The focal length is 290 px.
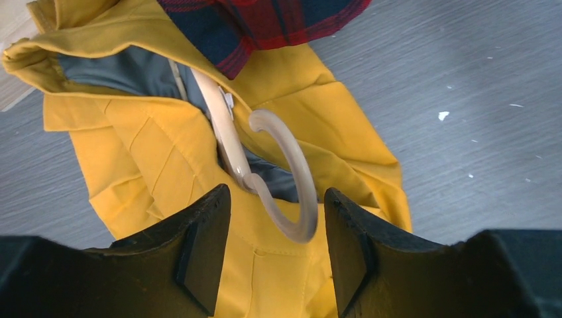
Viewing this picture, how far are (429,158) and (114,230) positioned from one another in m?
0.34

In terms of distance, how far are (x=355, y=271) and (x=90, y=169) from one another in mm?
331

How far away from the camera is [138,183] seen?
303 millimetres

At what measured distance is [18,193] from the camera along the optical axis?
0.33m

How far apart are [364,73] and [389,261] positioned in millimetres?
252

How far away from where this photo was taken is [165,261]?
0.224ft

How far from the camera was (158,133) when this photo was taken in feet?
0.84

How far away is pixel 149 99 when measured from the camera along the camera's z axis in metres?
0.25

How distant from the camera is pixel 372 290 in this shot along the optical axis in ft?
0.23

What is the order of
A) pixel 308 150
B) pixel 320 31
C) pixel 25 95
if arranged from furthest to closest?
1. pixel 25 95
2. pixel 308 150
3. pixel 320 31

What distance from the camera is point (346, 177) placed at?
0.782ft

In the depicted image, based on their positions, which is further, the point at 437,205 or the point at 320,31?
the point at 437,205

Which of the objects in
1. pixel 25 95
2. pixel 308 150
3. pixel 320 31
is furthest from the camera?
pixel 25 95

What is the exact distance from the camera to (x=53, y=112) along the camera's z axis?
294 millimetres

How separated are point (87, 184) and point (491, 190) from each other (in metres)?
0.42

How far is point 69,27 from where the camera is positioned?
9.28 inches

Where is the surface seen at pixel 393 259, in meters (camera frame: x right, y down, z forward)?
(0.023, 0.020, 0.058)

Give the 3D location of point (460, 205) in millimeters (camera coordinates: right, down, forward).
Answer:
(171, 43, 270)

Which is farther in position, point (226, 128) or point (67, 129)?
point (67, 129)

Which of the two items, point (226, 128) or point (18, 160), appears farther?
point (18, 160)

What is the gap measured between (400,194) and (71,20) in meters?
0.32

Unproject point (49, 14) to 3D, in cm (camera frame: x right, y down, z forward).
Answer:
(-19.5, -12.3, 23.9)

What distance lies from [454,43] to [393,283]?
11.40 inches
